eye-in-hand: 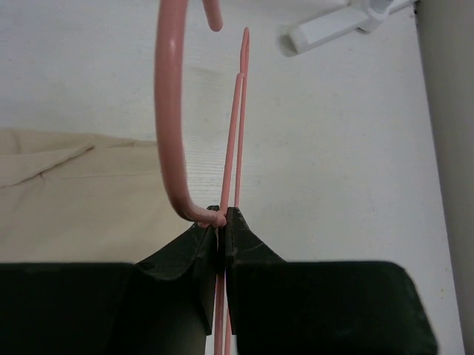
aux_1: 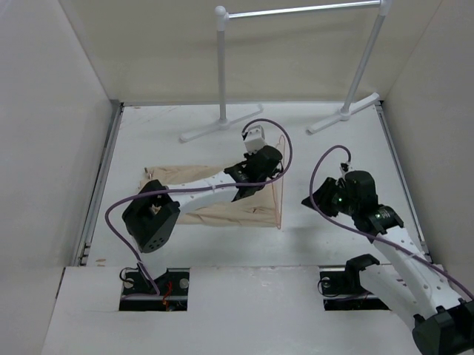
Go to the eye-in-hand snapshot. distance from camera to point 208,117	32.1 centimeters
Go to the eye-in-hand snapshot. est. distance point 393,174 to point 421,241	11.9 centimeters
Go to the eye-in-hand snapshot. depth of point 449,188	52.8 centimeters
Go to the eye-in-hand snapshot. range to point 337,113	41.2 centimeters
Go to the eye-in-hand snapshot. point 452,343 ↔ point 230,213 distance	53.7 centimeters
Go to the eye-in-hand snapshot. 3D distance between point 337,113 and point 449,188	29.5 centimeters
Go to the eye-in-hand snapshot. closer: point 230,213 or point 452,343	point 230,213
